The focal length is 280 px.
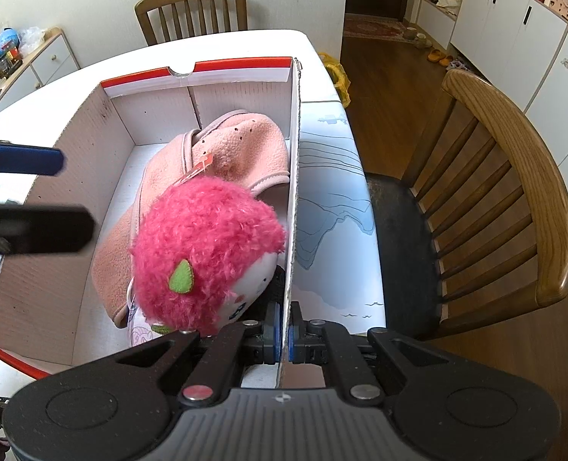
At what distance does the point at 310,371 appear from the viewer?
7.62 inches

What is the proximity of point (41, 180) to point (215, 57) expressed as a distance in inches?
14.58

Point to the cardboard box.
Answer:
(76, 185)

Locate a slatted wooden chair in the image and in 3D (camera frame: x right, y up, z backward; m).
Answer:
(506,200), at (0.381, 0.055, -0.377)

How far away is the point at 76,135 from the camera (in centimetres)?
20.7

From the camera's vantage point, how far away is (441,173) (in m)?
0.552

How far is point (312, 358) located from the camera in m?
0.089

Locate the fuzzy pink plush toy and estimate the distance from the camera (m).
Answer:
(205, 249), 0.120 m

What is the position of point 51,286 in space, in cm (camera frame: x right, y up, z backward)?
(-19.7, -4.6, -17.8)

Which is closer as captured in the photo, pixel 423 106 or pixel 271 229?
pixel 271 229

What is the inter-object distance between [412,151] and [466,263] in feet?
3.184

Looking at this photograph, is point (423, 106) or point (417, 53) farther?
point (417, 53)

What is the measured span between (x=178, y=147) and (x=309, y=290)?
0.540ft

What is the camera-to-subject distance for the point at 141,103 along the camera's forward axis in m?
0.256

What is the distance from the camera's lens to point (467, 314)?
0.419 m

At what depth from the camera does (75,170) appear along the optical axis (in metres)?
0.212

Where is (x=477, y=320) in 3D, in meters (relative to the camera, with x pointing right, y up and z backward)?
(0.328, -0.148, -0.381)

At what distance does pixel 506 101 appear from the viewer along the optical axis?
1.076ft

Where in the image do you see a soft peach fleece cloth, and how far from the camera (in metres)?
[224, 154], 0.205 metres

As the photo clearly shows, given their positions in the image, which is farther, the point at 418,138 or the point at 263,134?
the point at 418,138

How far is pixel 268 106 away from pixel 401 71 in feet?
6.386
